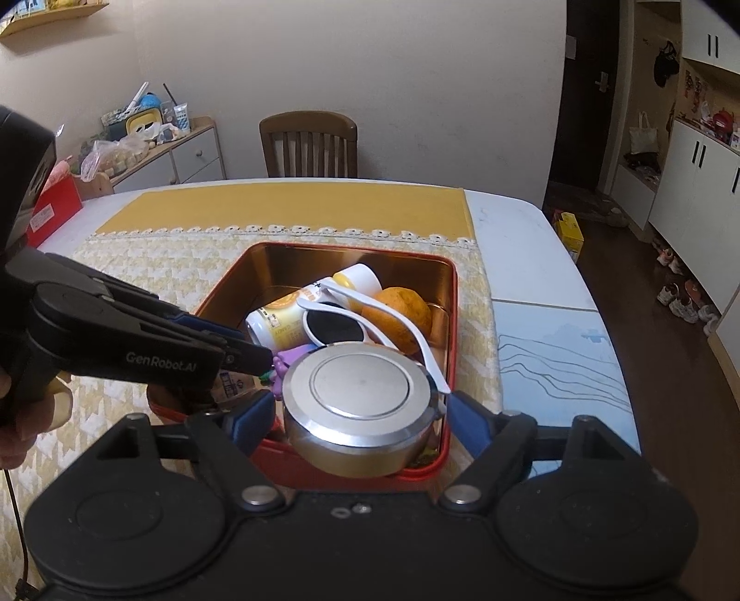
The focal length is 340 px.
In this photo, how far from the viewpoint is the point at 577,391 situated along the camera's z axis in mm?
243

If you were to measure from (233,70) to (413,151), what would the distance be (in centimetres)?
74.4

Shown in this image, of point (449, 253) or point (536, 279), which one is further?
point (449, 253)

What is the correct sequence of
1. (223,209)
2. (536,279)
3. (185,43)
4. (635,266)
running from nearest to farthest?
(536,279) < (223,209) < (185,43) < (635,266)

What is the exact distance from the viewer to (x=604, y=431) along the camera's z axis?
7.2cm

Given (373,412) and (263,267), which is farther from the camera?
(263,267)

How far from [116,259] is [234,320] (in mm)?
312

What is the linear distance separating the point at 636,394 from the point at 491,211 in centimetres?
114.5

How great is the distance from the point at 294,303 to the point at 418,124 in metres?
1.062

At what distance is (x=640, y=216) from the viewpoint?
5.963 ft

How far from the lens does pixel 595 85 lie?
1.779 m

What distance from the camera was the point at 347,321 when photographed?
0.237 metres

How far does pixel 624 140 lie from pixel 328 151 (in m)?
2.486

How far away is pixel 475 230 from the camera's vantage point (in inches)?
16.80

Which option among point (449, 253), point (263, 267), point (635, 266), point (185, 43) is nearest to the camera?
point (263, 267)

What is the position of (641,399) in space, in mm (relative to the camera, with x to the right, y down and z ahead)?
(1096, 328, 996)

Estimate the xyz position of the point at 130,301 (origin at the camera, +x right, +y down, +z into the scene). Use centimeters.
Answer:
(-12.9, -0.8, 16.1)

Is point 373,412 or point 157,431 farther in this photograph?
point 373,412

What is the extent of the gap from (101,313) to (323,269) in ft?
0.722

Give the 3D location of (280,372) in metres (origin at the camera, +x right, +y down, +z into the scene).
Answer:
(-0.049, 0.034, 0.202)

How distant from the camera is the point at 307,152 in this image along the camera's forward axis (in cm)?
113.7

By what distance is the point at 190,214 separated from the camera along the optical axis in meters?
0.506

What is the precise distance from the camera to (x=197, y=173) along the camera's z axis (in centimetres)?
108.2
